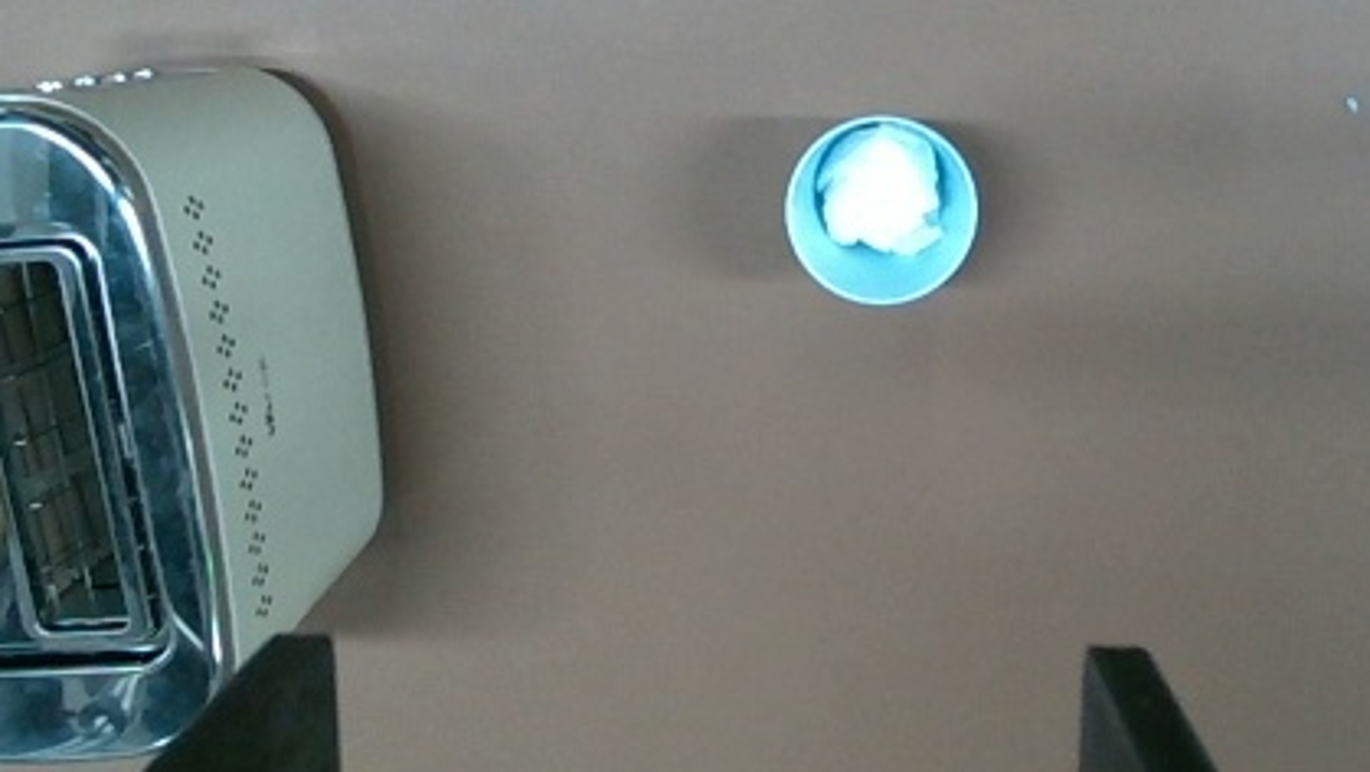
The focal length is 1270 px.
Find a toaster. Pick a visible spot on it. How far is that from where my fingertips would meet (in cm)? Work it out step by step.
Where the fingertips would meet: at (712, 716), depth: about 16.4 cm
Toaster: at (116, 246), depth: about 43.4 cm
Ahead = object depth - fingertip depth = 43.4 - 16.4 = 27.0 cm
Right of the fingertips: about -22.2 cm
Down from the fingertips: about -5.9 cm
Distance = sqrt(ahead^2 + right^2 + down^2) = sqrt(27.0^2 + (-22.2)^2 + (-5.9)^2) = 35.4 cm
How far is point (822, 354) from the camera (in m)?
0.612
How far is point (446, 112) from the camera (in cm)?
59.8
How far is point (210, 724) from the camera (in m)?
0.125
